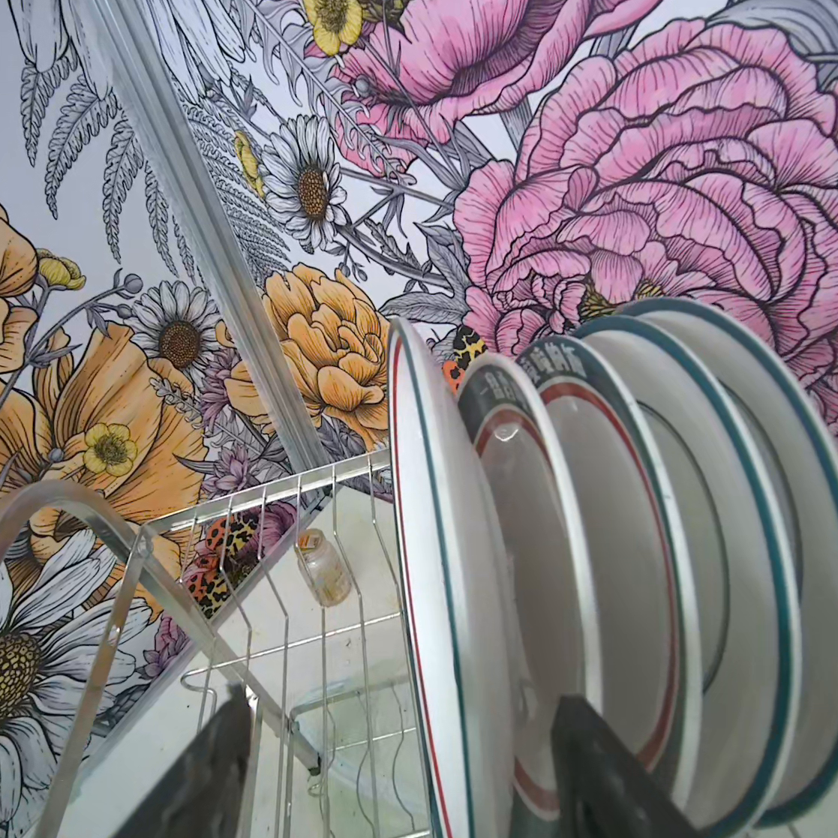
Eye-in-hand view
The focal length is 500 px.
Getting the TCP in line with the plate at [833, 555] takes 10.4 centimeters to the right and 0.8 centimeters up.
